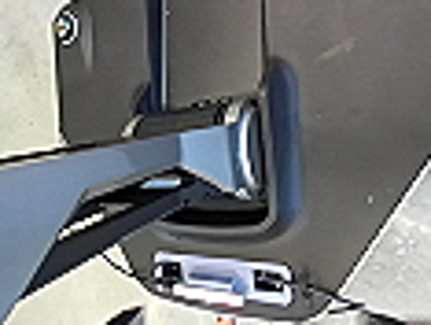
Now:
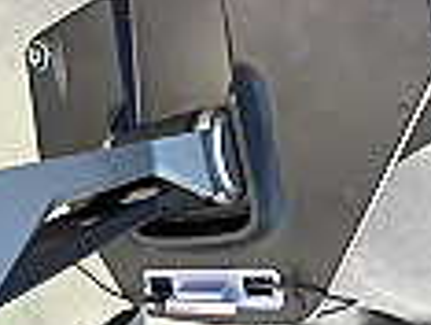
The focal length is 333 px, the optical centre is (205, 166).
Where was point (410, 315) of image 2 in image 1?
[413, 319]
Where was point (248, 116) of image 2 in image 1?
[277, 111]
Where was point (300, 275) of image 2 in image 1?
[311, 275]
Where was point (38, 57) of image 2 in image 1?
[66, 28]
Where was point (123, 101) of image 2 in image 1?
[149, 82]
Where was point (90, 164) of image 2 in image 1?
[117, 157]
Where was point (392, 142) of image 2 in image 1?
[425, 151]
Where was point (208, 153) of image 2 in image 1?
[233, 147]
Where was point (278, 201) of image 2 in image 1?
[298, 200]
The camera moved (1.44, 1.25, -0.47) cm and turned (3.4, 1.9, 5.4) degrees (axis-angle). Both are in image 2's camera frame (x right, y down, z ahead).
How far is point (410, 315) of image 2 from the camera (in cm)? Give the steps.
In image 1: (413, 319)
Lens distortion: small
Without the rotation = (413, 319) rotated by (-3.4, -1.9, -5.4) degrees = (418, 320)
Disparity in x = 418 - 410 = 8 px, too small to triangulate
Depth ≈ 65.6 cm
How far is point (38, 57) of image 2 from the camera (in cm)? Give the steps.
In image 1: (66, 28)
Lens distortion: small
Without the rotation = (66, 28) rotated by (-3.4, -1.9, -5.4) degrees = (45, 63)
Disparity in x = 45 - 38 = 7 px, too small to triangulate
Depth ≈ 60.3 cm
